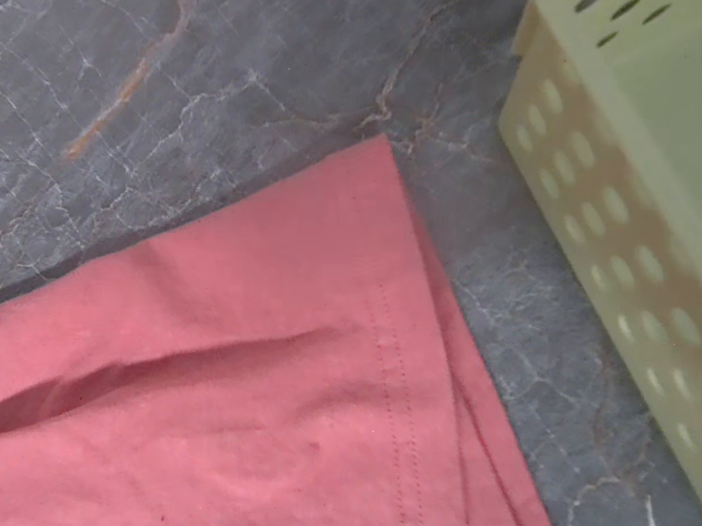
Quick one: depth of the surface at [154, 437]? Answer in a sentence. The surface at [154, 437] sits 20.8 cm from the camera.
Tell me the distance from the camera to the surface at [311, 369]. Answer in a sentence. The estimated depth of the surface at [311, 369] from the camera is 21.3 cm.
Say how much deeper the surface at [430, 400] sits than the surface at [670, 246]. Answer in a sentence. The offset in depth of the surface at [430, 400] relative to the surface at [670, 246] is 6.4 cm.
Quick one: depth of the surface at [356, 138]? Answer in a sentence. From the viewpoint of this photo, the surface at [356, 138] is 22.5 cm away.
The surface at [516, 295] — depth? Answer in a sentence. The distance between the lens and the surface at [516, 295] is 21.5 cm.
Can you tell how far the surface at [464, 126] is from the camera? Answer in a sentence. In camera coordinates, the surface at [464, 126] has a depth of 22.4 cm.
